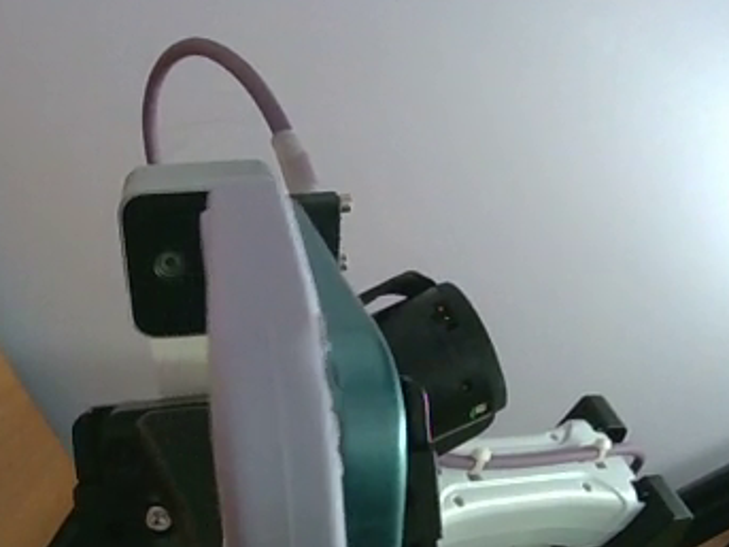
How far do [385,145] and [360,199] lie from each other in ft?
0.168

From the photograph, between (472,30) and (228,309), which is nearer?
(228,309)

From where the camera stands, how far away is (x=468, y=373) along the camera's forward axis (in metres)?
0.314

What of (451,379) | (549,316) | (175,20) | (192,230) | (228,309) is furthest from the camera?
(549,316)

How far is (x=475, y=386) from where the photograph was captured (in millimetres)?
315

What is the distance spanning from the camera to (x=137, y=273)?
0.699 ft

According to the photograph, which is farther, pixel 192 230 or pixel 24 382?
pixel 24 382

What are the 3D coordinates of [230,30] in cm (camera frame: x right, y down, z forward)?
(-11.7, -20.9, 72.2)

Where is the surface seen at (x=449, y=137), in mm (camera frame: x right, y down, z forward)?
(73, -119, 743)

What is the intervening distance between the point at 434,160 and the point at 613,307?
212mm

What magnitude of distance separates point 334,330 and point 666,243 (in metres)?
0.728

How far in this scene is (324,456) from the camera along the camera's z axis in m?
0.080

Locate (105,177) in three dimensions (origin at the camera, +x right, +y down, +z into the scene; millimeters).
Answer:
(-231, -85, 728)

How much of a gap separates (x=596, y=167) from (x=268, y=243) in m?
0.701

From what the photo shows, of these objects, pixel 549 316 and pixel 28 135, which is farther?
pixel 549 316

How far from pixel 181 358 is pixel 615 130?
0.593 meters

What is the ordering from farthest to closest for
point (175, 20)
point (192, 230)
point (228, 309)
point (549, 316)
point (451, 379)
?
point (549, 316), point (175, 20), point (451, 379), point (192, 230), point (228, 309)

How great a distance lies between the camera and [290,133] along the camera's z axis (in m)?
0.272

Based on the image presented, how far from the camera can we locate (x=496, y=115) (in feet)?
2.434

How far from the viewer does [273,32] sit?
0.723 m

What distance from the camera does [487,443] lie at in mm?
452

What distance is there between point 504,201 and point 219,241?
2.230ft

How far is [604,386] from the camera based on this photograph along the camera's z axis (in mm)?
786
